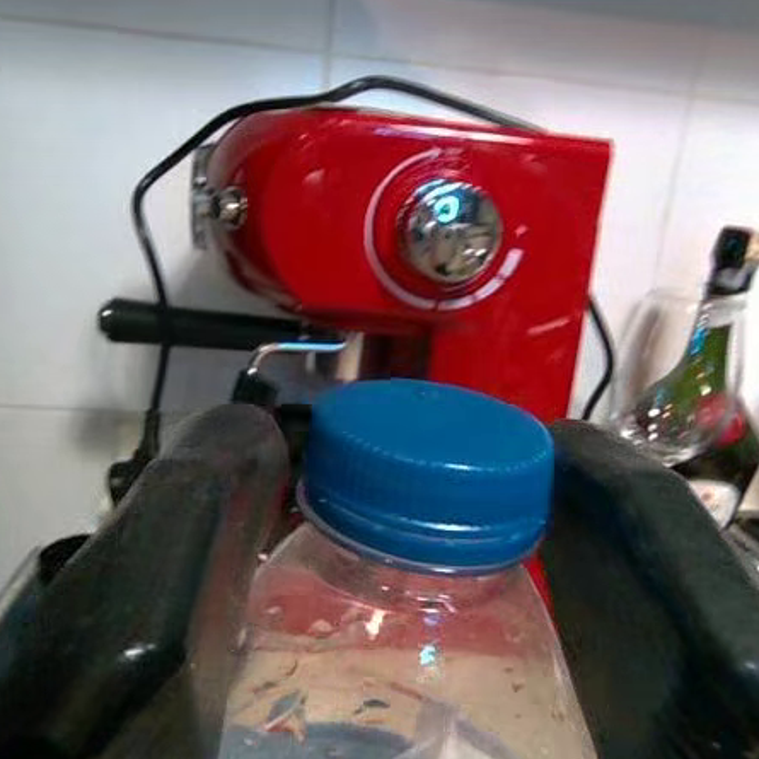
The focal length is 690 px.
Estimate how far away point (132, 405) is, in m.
0.566
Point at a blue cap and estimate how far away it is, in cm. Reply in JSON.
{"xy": [428, 475], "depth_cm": 7.7}
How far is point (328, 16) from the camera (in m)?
0.503
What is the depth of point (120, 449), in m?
0.575
